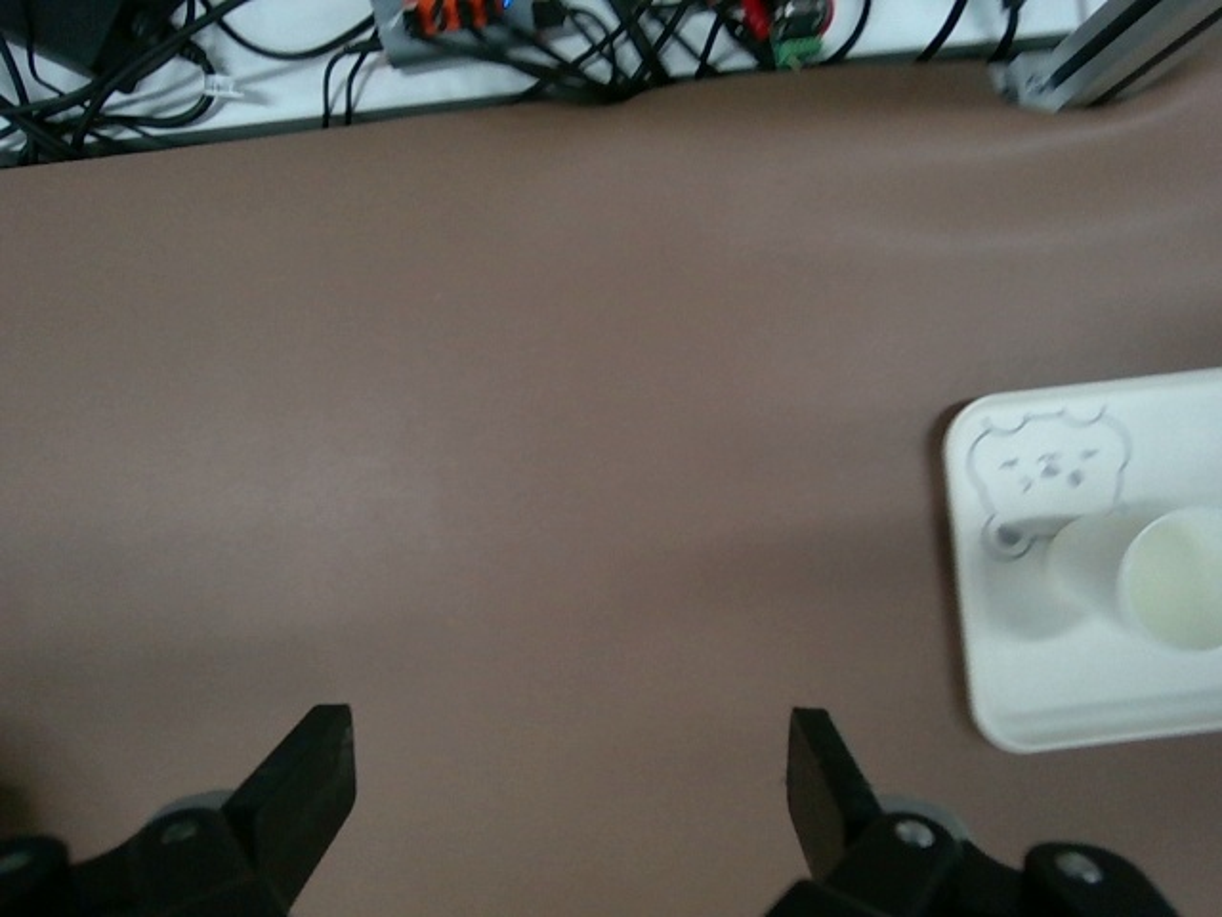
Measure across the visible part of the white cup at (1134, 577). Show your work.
Real size ~ 6.1 cm
Edges: (1134, 514), (1134, 629)
Size in the image = 629 - 514 = 115 px
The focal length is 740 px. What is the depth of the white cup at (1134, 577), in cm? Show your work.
Depth = focal length * real size / size in the image = 740 * 6.1 / 115 = 39.3 cm
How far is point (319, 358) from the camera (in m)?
0.462
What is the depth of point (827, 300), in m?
0.463
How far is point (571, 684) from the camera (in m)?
0.462
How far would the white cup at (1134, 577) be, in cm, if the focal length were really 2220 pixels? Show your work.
Depth = focal length * real size / size in the image = 2220 * 6.1 / 115 = 117.8 cm
